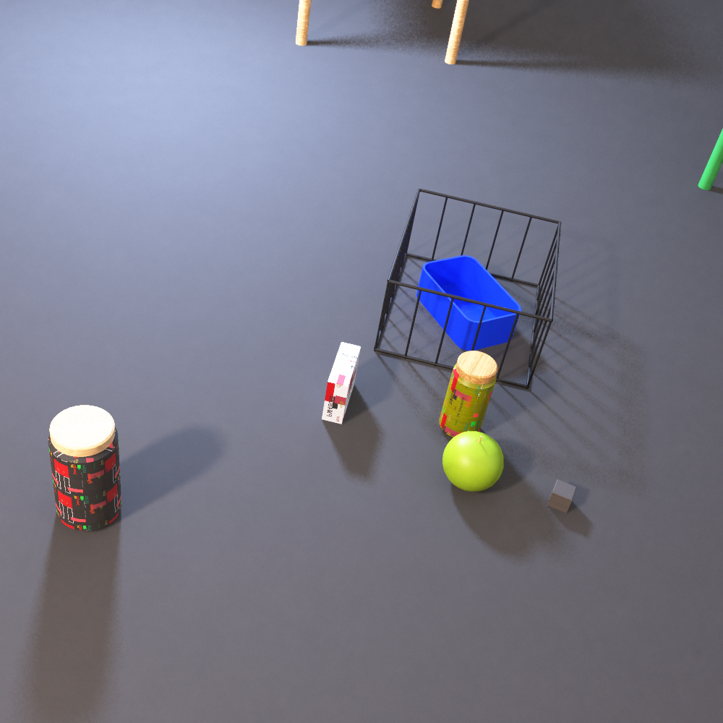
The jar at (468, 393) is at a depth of 1.25 metres.
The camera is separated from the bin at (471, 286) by 1.58 metres.
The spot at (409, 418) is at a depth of 1.33 metres.
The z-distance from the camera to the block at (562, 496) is 1.22 metres.
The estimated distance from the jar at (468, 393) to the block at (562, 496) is 0.18 metres.
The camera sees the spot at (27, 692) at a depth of 0.94 metres.
